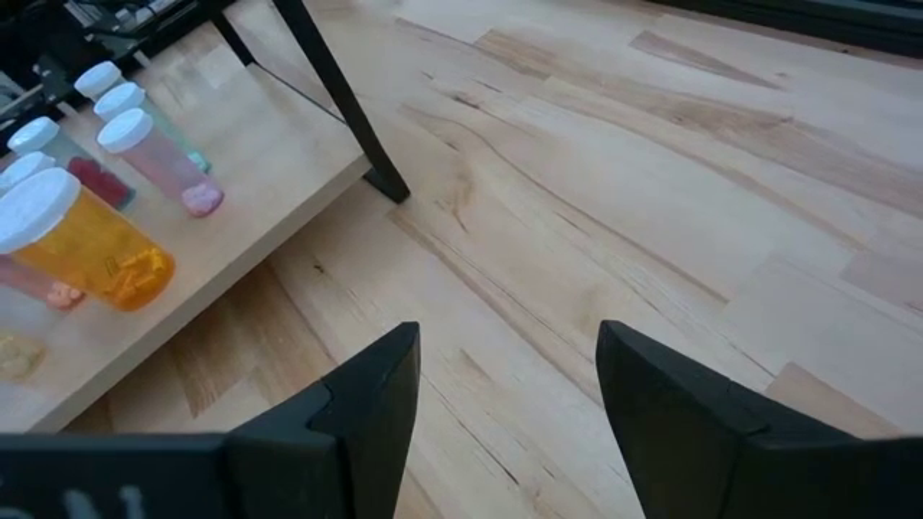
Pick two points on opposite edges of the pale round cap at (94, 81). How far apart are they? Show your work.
Real span ≈ 2.9 cm
Endpoints: (81, 92), (114, 66)
Span in pixels = sqrt((114 - 81)^2 + (92 - 66)^2) = 42 px
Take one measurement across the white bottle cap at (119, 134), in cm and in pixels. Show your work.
Real span ≈ 2.7 cm
Endpoints: (103, 147), (147, 114)
Span in pixels = sqrt((147 - 103)^2 + (147 - 114)^2) = 55 px
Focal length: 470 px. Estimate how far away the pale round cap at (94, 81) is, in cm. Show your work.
Depth = focal length * real span / span in pixels = 470 * 2.9 / 42 = 32.5 cm
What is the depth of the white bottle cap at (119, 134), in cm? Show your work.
Depth = focal length * real span / span in pixels = 470 * 2.7 / 55 = 23.1 cm
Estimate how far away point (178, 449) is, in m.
0.036
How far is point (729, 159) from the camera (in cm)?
24.2
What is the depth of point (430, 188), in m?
0.296
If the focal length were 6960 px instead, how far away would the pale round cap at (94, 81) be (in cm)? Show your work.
Depth = focal length * real span / span in pixels = 6960 * 2.9 / 42 = 480.6 cm
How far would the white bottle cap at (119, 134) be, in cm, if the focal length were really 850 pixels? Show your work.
Depth = focal length * real span / span in pixels = 850 * 2.7 / 55 = 41.7 cm
